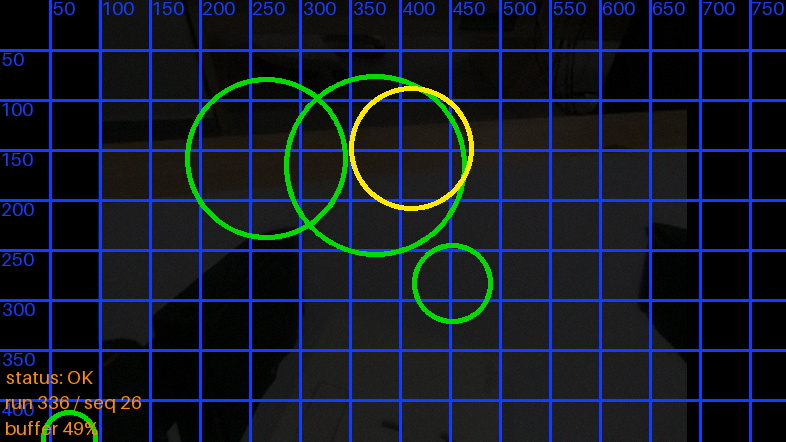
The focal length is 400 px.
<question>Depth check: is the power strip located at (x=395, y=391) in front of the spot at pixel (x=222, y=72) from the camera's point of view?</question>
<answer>Yes</answer>
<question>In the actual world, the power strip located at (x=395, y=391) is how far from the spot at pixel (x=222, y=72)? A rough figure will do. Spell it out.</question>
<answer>One hundred fifty centimetres</answer>
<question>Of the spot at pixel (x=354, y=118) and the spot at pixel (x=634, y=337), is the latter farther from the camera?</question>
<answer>No</answer>
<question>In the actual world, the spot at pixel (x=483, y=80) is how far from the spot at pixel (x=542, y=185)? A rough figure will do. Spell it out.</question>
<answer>One hundred seventy-one centimetres</answer>
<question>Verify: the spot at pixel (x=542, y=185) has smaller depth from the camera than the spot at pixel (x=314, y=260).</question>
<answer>No</answer>
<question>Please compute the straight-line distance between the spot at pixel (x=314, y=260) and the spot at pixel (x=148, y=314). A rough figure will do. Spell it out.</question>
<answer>Nine centimetres</answer>
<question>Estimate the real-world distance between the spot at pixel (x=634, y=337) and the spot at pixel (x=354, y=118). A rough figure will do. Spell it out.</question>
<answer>One hundred forty-one centimetres</answer>
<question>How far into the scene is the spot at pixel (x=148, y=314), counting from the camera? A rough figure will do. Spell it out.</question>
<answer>Twenty-one centimetres</answer>
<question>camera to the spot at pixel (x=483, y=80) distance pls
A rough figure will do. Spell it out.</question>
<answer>One hundred eighty-seven centimetres</answer>
